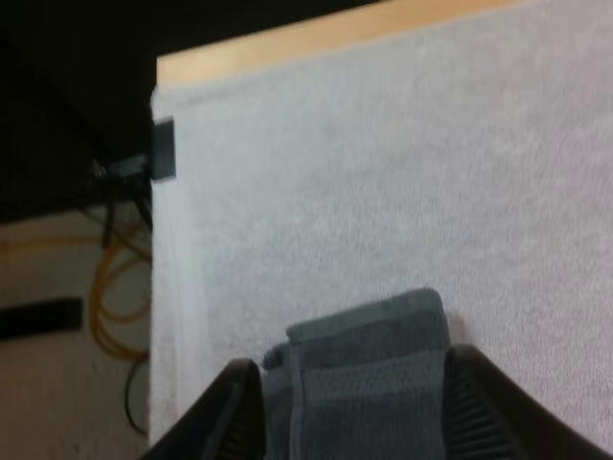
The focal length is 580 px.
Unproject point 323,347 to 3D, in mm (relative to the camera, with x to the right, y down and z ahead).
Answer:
(2, 70, 380)

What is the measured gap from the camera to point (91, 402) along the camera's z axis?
1254 mm

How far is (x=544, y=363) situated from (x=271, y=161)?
0.243 metres

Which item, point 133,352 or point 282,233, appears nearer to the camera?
point 282,233

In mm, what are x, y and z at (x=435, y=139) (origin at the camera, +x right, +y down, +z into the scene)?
(87, -76, 439)

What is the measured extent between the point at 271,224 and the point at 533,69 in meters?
0.230

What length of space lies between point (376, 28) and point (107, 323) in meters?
1.056

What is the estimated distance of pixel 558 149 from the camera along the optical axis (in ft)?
1.377

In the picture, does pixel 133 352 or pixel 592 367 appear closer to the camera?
pixel 592 367

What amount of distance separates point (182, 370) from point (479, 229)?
0.231 meters

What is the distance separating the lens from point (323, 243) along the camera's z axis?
0.426m

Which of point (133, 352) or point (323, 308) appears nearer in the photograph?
point (323, 308)

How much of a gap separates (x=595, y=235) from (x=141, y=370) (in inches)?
42.35

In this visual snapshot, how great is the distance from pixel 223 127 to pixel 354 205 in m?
0.130

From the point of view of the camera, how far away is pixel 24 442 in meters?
1.245

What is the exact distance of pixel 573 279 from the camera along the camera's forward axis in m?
0.387

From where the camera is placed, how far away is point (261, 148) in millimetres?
463

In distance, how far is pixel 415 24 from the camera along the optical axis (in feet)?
1.564

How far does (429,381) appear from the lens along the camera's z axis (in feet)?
1.175

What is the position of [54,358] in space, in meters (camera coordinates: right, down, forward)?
(-0.592, 0.264, 1.311)

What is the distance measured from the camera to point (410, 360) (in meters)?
0.365
